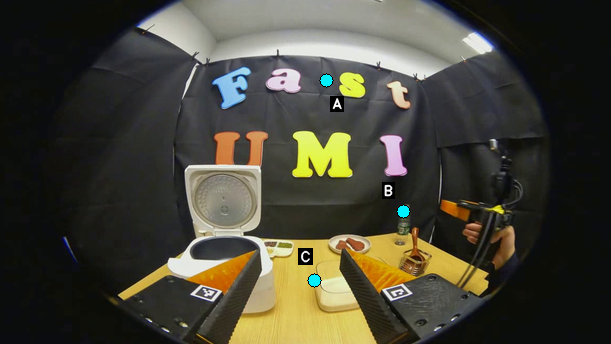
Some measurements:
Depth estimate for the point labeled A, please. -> Roughly 921 mm from the viewpoint.
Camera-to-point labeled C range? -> Maybe 418 mm.
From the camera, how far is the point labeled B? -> Somewhere near 645 mm.
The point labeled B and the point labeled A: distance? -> Estimated: 961 mm.
